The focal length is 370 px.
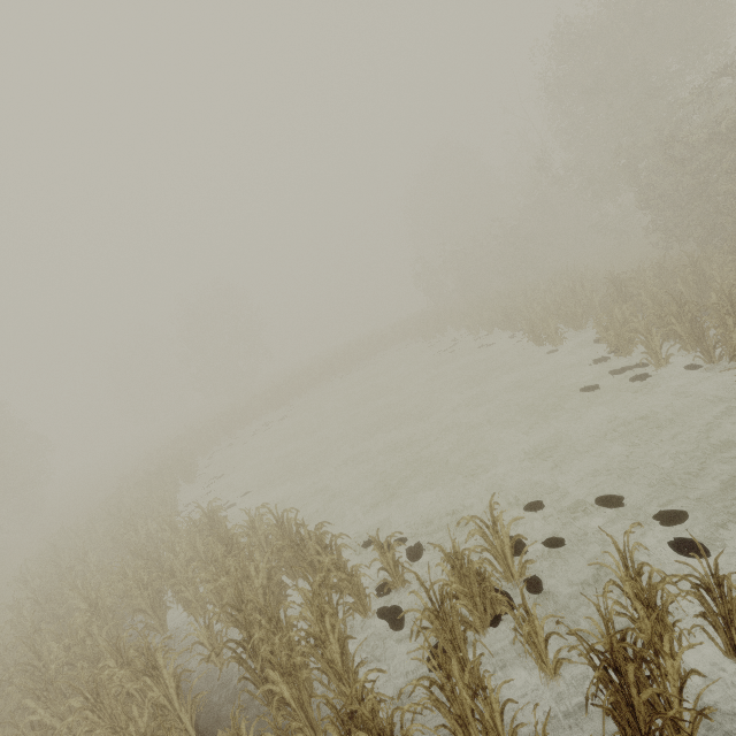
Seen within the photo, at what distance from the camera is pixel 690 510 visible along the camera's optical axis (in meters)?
6.46

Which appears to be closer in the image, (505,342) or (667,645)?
(667,645)

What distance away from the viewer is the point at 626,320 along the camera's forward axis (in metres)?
12.2

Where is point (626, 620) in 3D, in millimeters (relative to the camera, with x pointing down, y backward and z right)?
(3577, -5215, 3659)

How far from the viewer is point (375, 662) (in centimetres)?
618

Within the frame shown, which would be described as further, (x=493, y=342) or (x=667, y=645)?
(x=493, y=342)

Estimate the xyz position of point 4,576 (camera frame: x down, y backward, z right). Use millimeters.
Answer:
(10006, -17641, -17448)

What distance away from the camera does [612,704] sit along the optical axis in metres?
3.66

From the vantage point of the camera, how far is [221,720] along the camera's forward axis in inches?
248

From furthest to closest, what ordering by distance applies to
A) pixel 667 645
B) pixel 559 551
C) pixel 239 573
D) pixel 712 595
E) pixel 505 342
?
pixel 505 342 → pixel 239 573 → pixel 559 551 → pixel 712 595 → pixel 667 645

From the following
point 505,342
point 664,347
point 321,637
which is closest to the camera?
point 321,637

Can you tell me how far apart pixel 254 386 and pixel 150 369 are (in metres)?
16.0

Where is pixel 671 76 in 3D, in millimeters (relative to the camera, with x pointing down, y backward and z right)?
(-13702, -17297, 14243)

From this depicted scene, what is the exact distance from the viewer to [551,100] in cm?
2292

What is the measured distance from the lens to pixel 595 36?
737 inches

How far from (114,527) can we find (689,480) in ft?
62.3

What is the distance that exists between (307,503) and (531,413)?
8.35 metres

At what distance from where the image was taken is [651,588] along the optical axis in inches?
168

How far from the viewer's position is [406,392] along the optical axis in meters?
20.1

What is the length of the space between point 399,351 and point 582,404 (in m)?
19.8

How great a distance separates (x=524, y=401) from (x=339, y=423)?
33.3 ft

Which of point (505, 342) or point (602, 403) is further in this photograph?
point (505, 342)

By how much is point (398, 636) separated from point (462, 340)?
20189 mm
